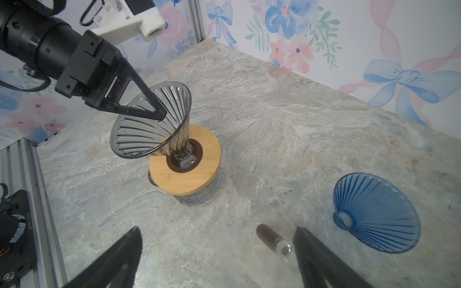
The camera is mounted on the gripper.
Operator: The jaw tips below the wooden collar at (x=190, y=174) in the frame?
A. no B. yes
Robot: B
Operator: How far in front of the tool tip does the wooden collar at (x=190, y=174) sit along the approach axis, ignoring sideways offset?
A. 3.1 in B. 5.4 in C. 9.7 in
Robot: B
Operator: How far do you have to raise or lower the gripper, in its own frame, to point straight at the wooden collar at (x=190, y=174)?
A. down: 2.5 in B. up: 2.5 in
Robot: A
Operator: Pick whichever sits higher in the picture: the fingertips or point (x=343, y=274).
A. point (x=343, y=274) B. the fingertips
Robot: B
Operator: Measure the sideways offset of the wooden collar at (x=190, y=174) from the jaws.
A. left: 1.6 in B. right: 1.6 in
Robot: A
